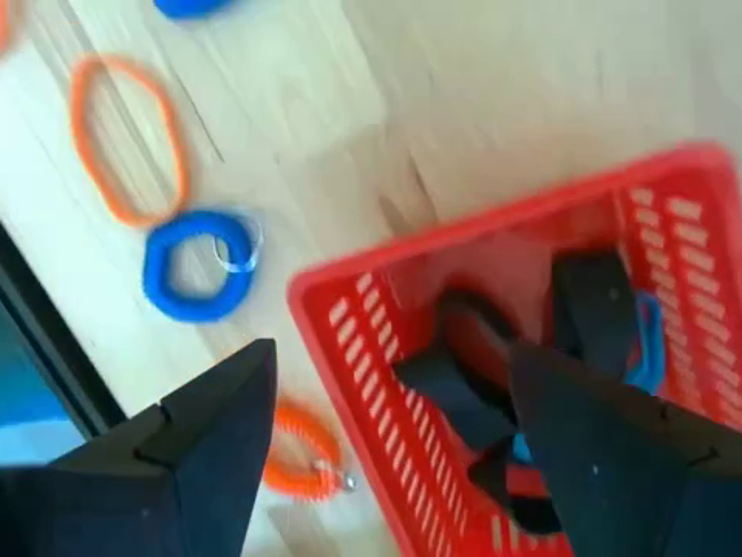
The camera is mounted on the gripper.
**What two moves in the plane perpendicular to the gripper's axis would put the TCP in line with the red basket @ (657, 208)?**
right: 0.079 m and up: 0.023 m

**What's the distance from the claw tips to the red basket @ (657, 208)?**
0.095 m

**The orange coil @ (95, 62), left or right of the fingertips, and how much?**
left: 0.111 m

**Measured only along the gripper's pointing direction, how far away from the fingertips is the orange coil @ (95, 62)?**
0.115 m

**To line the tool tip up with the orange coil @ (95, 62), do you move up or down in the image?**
up

